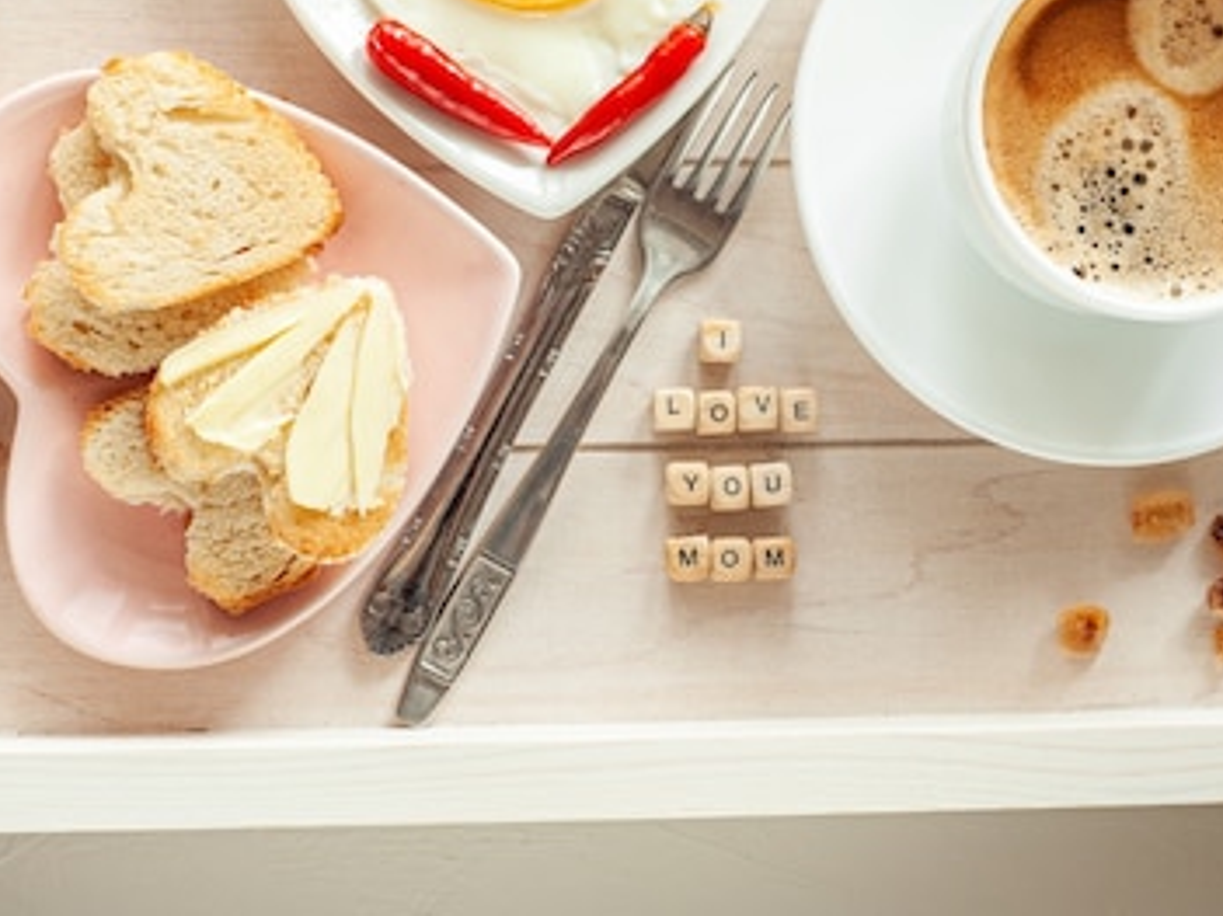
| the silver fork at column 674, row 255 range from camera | 80.3cm. |
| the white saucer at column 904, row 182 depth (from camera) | 77.4cm. |
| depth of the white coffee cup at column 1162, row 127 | 76.2cm. |
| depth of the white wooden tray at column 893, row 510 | 81.0cm. |
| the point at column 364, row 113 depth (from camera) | 80.5cm. |
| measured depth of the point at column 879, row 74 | 77.4cm. |
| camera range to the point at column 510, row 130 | 78.7cm. |
